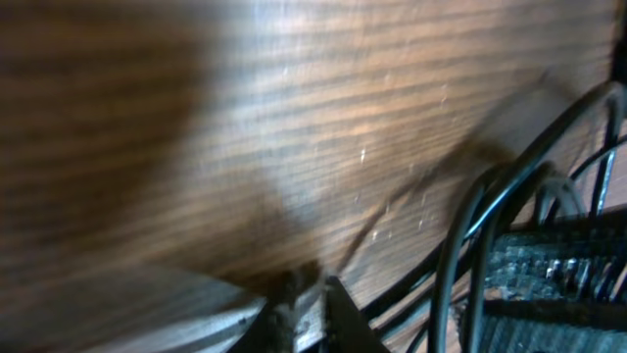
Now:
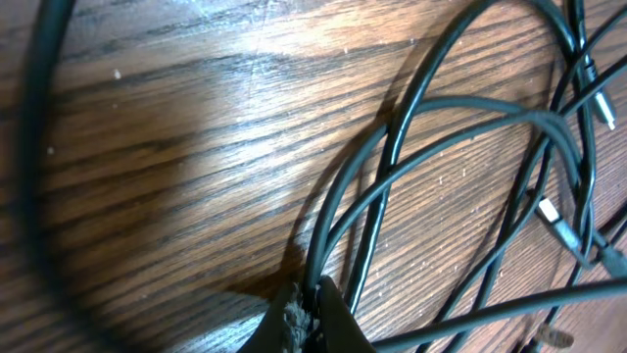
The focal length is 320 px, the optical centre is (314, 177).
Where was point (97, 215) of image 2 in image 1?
[166, 50]
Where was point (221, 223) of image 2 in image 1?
[292, 98]
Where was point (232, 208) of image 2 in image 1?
[306, 84]
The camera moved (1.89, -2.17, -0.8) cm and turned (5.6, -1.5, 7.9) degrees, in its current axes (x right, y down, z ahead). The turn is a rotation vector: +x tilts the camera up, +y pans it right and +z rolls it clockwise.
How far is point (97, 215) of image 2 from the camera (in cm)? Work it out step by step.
Same point in image 1: (166, 50)
Lens distortion: small
Corrected for the turn = (166, 50) rotated by (-5.6, 1.5, -7.9) degrees = (167, 106)
Parallax in y = 106 - 215 = -109 px
Pixels from centre = 106 - 177 = -71 px
Depth = (focal length * move down - pixels from centre * move ahead) / parallax = (320 * (-2.17) - (-71) * (-0.8)) / (-109) = (-694.4 - 56.8) / (-109) = -751.2 / (-109) = 6.9 cm
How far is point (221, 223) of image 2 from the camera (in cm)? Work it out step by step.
Same point in image 1: (292, 98)
Lens distortion: small
Corrected for the turn = (292, 98) rotated by (-5.6, 1.5, -7.9) degrees = (292, 134)
Parallax in y = 134 - 223 = -89 px
Pixels from centre = 134 - 177 = -43 px
Depth = (focal length * move down - pixels from centre * move ahead) / parallax = (320 * (-2.17) - (-43) * (-0.8)) / (-89) = (-694.4 - 34.4) / (-89) = -728.8 / (-89) = 8.2 cm
